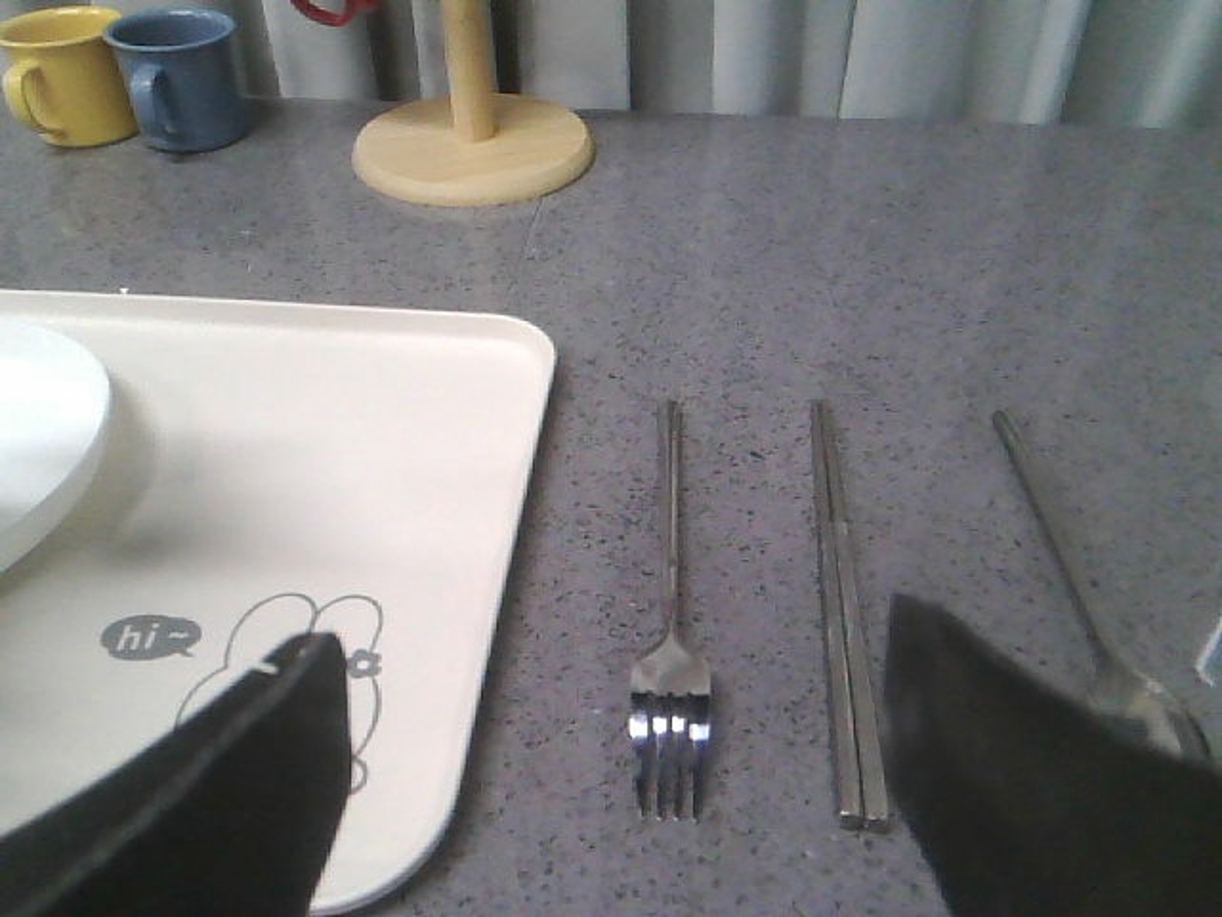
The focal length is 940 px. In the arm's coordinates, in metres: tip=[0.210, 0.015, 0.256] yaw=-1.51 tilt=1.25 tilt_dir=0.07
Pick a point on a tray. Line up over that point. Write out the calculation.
Tray: at (342, 440)
Going straight down, the gripper lands: below the picture
Gap right in the picture ≈ -0.118 m
Gap up in the picture ≈ 0.226 m
Picture right, in the arm's axes = (cos(yaw), sin(yaw)) = (cos(-1.51), sin(-1.51)) = (0.061, -0.998)
Picture up, in the arm's axes = (-sin(yaw), cos(yaw)) = (0.998, 0.061)
Move = gap right · picture right + gap up · picture up = -0.118 · (0.061, -0.998) + 0.226 · (0.998, 0.061) = (0.218, 0.132) m
Goal = tip + move = (0.210, 0.015) + (0.218, 0.132) = (0.428, 0.147) m
Length of the move = √(0.218² + 0.132²) = 0.255 m
Lined up to begin with (within 0.02 m)? 0.255 ≥ 0.02, so no
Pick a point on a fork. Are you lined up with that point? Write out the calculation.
Fork: at (669, 642)
Going straight down, the gripper lands: below the picture
Gap right in the picture ≈ 0.009 m
Gap up in the picture ≈ 0.121 m
Picture right, in the arm's axes = (cos(yaw), sin(yaw)) = (cos(-1.51), sin(-1.51)) = (0.061, -0.998)
Picture up, in the arm's axes = (-sin(yaw), cos(yaw)) = (0.998, 0.061)
Move = gap right · picture right + gap up · picture up = 0.009 · (0.061, -0.998) + 0.121 · (0.998, 0.061) = (0.121, -0.002) m
Goal = tip + move = (0.210, 0.015) + (0.121, -0.002) = (0.331, 0.013) m
Length of the move = √(0.121² + (-0.002)²) = 0.121 m
Lined up (within 0.02 m)? 0.121 ≥ 0.02, so no
